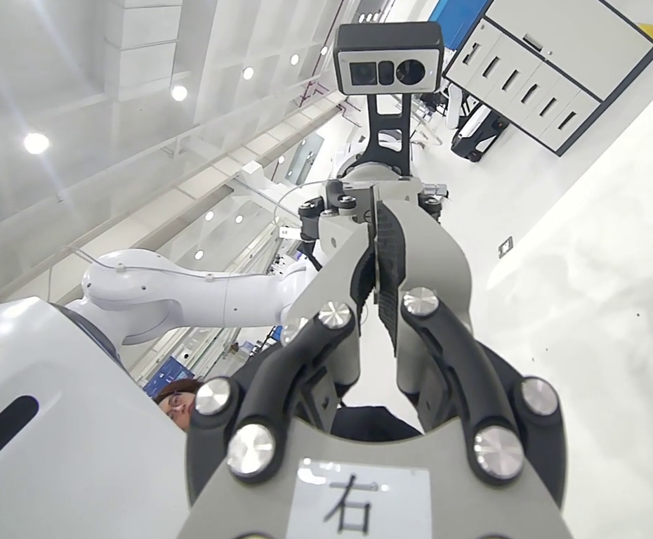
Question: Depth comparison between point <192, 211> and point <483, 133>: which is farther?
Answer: Point <192, 211>.

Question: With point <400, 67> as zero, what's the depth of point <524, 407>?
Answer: -0.12 m.

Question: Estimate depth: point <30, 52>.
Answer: 2.38 m.

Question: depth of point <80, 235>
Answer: 3.89 m.

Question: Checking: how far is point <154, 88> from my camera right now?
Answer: 3.43 m.

